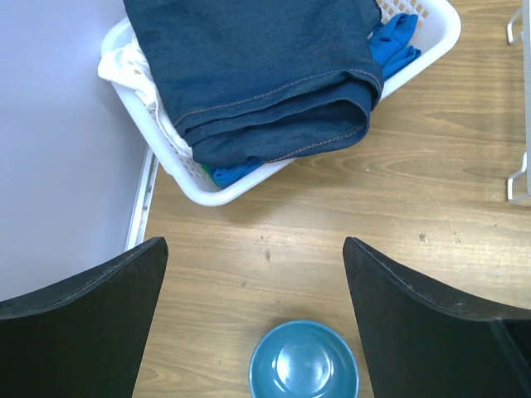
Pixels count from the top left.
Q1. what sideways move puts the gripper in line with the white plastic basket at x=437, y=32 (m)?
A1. Right 0.193 meters.

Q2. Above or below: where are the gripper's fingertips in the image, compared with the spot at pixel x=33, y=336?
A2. Above.

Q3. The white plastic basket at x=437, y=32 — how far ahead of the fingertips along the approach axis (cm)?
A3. 28.8 centimeters.

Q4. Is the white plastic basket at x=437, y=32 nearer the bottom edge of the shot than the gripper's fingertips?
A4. No.

